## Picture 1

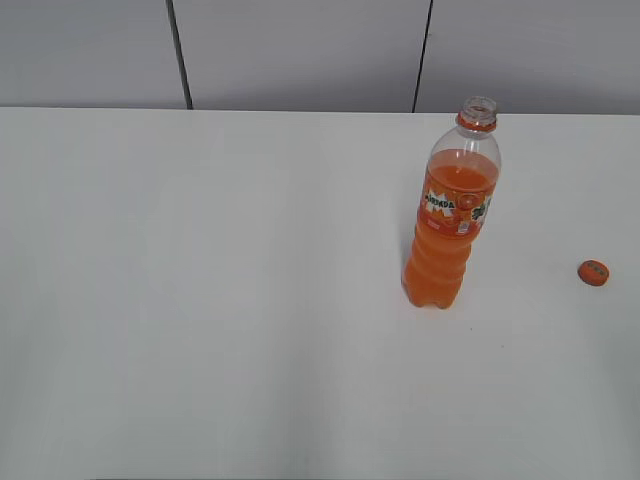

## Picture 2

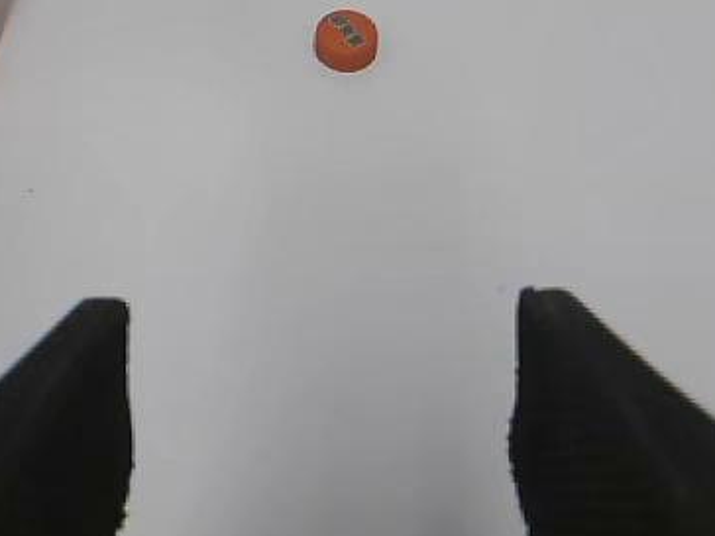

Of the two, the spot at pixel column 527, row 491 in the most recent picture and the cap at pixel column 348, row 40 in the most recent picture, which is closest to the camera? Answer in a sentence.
The nearer one is the spot at pixel column 527, row 491 in the most recent picture.
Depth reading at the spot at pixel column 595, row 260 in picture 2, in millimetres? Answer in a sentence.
The spot at pixel column 595, row 260 in picture 2 sits about 390 mm away.
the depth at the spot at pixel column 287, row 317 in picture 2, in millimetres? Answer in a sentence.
The depth is 364 mm.
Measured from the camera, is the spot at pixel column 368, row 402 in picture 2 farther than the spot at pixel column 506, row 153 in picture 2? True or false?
false
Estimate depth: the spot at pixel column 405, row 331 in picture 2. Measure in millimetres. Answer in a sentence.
I'd estimate 366 mm.
